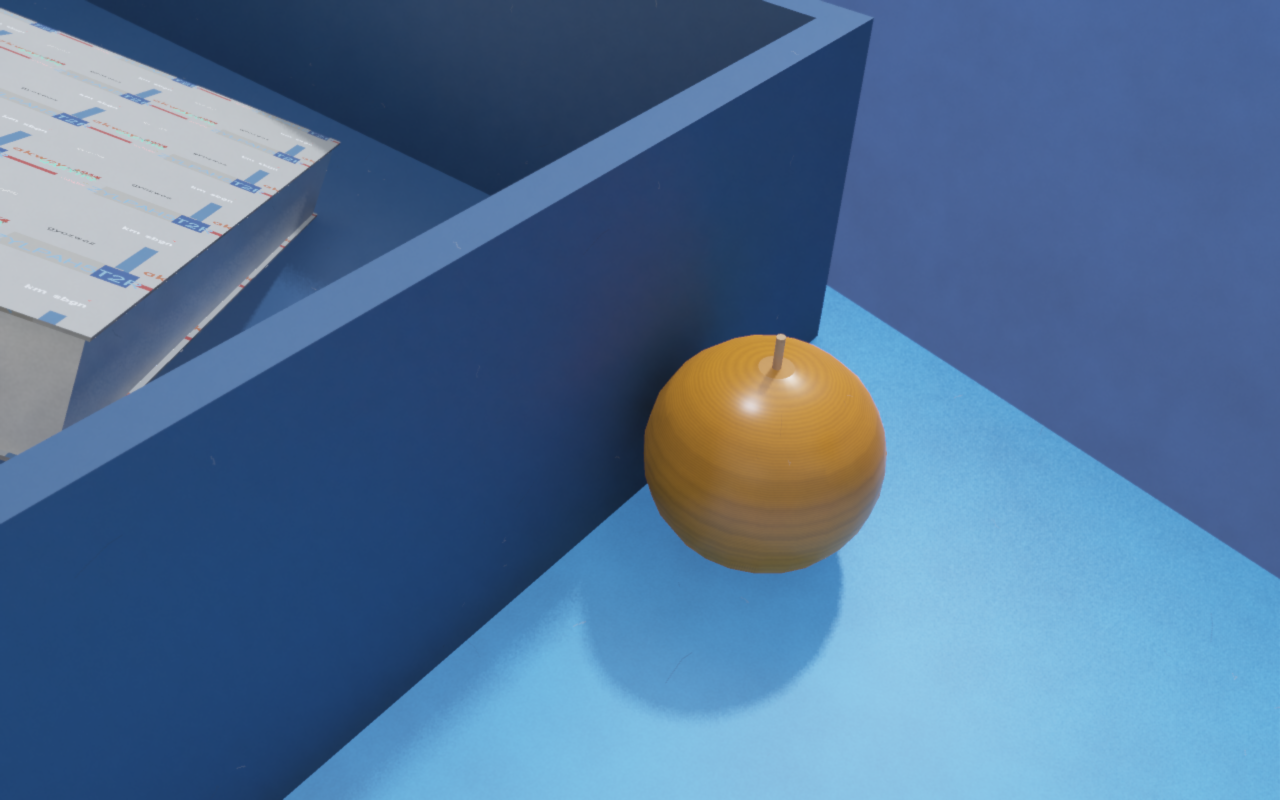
estimated depth of the point at <106, 422>: 19.6 cm
the point at <39, 573> / the point at <106, 422> distance: 2.7 cm
estimated depth of the point at <1152, 9>: 67.0 cm
range the point at <1164, 166> to the point at <652, 677>: 55.2 cm
the point at <39, 573> depth value: 18.8 cm
the point at <1164, 166> camera range: 70.2 cm
the point at <188, 399> depth from viewpoint: 20.2 cm
camera-to-point at <542, 417> distance: 29.3 cm
